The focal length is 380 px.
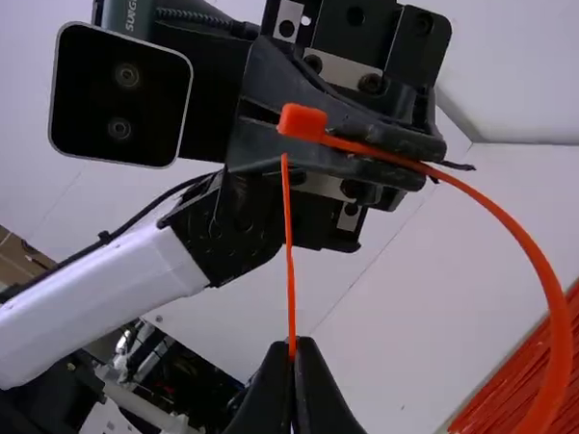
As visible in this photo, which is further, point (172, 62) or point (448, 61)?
point (448, 61)

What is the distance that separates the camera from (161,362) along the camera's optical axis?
5.702 feet

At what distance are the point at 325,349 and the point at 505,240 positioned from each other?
1.342 feet

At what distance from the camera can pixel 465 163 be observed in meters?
0.832

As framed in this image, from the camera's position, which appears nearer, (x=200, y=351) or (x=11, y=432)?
(x=11, y=432)

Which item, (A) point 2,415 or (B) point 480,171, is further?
(B) point 480,171

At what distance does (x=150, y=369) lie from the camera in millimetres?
1707

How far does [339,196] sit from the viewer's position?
0.472 feet

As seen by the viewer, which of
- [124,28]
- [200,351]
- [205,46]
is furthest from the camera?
[200,351]

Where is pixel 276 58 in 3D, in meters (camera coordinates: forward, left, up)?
(0.113, 0.004, 0.047)

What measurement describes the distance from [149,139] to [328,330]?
2.494ft

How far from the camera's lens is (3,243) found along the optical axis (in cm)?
238.4

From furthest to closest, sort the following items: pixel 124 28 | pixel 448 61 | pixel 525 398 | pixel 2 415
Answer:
pixel 448 61
pixel 525 398
pixel 2 415
pixel 124 28

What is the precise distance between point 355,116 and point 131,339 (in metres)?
2.135

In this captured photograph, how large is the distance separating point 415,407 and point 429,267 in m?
0.261

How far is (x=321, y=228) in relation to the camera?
170 mm

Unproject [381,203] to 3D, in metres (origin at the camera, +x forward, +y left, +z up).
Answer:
(0.142, -0.035, 0.005)

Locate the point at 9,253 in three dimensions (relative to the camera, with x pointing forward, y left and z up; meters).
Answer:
(2.388, 1.787, -0.233)

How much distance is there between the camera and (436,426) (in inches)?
18.76

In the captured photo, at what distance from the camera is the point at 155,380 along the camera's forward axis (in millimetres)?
1746

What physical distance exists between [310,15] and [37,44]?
2.468 feet

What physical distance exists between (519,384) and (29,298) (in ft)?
1.616

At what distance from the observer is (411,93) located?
0.398ft
